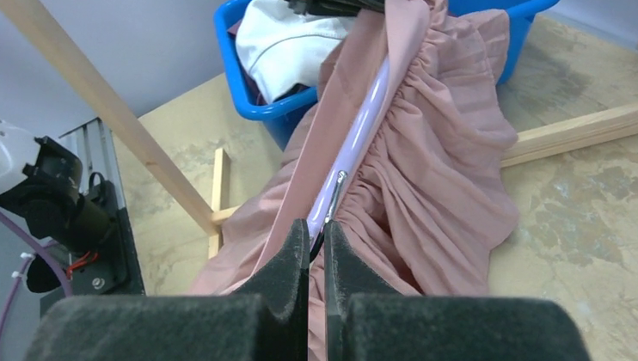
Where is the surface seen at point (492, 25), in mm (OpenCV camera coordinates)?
(154, -137, 331)

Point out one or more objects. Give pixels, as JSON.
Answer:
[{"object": "lilac hanger", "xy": [353, 139]}]

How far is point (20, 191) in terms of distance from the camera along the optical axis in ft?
1.276

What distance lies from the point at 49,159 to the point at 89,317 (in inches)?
18.72

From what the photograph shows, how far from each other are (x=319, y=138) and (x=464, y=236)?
0.164 meters

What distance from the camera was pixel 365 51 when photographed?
285mm

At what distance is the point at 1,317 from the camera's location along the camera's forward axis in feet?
1.507

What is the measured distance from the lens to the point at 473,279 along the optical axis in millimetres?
323

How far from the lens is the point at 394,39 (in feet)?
0.904

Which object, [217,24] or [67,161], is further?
[217,24]

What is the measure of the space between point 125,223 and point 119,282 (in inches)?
3.95

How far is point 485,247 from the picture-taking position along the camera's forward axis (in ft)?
1.132

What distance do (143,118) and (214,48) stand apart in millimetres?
191

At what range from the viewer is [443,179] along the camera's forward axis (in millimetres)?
289

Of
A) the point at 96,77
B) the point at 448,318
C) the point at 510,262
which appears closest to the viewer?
the point at 448,318

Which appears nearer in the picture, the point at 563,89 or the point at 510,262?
the point at 510,262

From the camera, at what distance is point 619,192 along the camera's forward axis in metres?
0.381

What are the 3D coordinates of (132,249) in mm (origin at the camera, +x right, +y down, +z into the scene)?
(-244, 91, 486)
